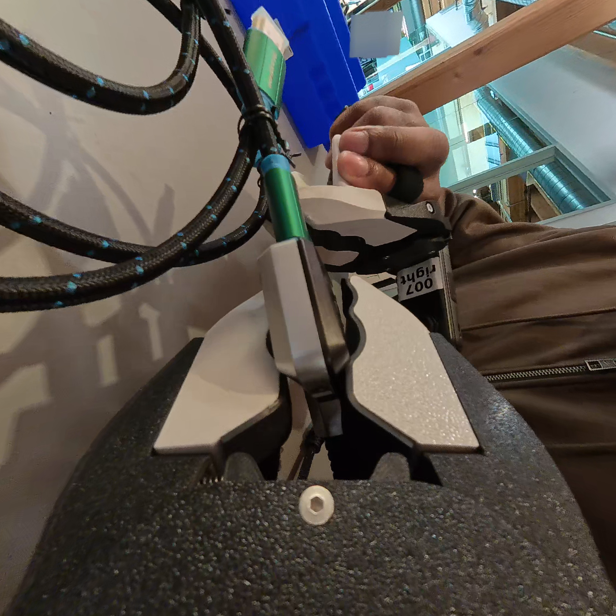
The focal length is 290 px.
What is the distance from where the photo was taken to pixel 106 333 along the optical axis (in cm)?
15.0

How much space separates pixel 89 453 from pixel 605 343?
1.168ft

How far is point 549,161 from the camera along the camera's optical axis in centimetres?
258.8

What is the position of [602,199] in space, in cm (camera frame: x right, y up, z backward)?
(211.3, 78.1, -201.9)

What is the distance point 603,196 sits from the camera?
2.017 metres

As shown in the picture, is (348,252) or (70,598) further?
(348,252)

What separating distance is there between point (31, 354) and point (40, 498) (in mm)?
55

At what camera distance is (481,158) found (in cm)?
396.5

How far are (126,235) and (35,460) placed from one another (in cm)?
11.4

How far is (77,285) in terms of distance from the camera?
0.064 meters

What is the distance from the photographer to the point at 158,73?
8.82 inches

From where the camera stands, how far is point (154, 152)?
0.204 metres

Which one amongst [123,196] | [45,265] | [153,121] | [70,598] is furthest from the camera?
[153,121]

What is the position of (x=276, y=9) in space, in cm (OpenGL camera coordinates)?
(-3.7, 36.3, -35.5)

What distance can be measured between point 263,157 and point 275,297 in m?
0.052

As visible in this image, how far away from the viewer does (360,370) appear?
0.264 feet

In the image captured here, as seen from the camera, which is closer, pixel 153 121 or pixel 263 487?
pixel 263 487

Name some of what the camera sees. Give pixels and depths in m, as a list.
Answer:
- pale tabletop (42, 372): 0.126 m
